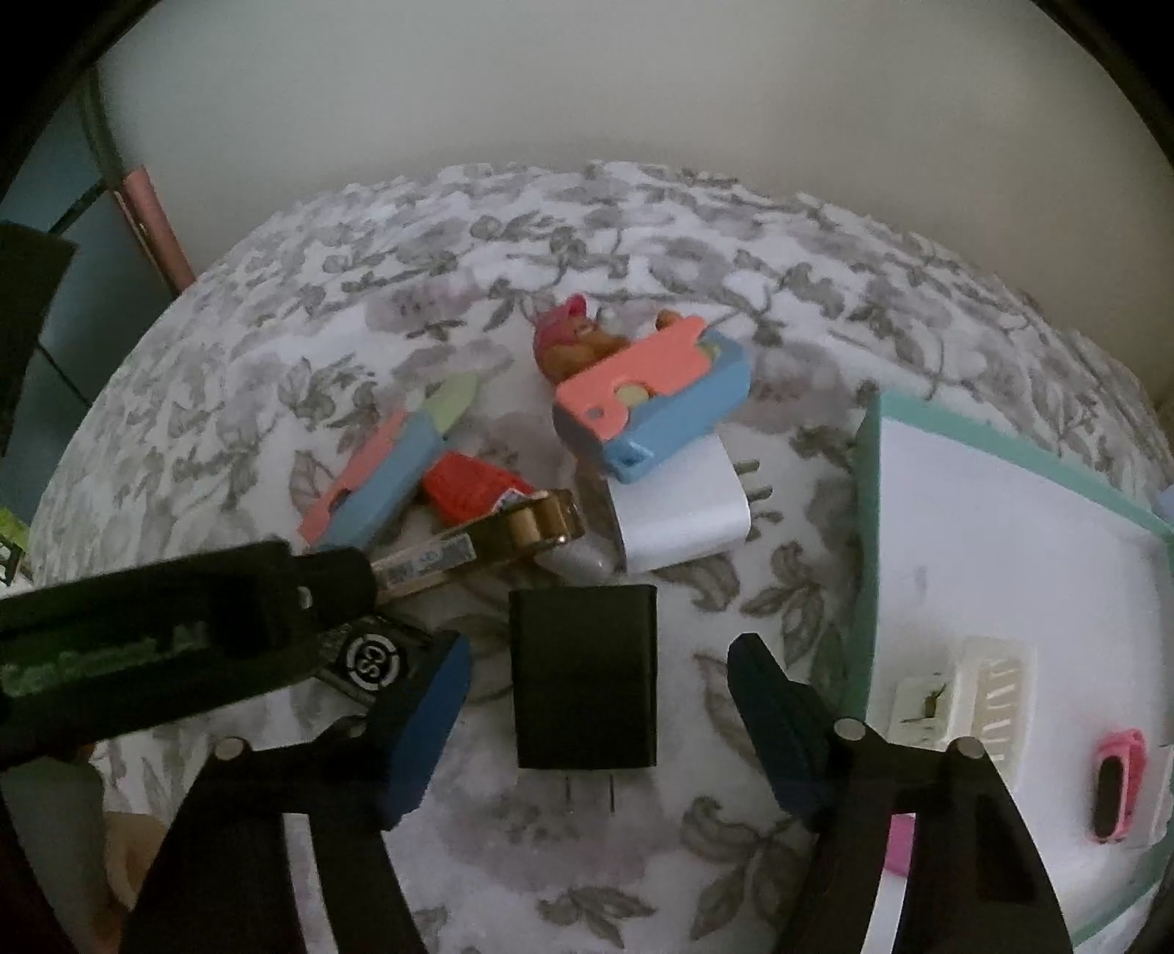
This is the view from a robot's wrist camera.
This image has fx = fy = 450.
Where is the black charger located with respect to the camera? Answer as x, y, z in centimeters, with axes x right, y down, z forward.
(-0.3, 4.2, 11.4)
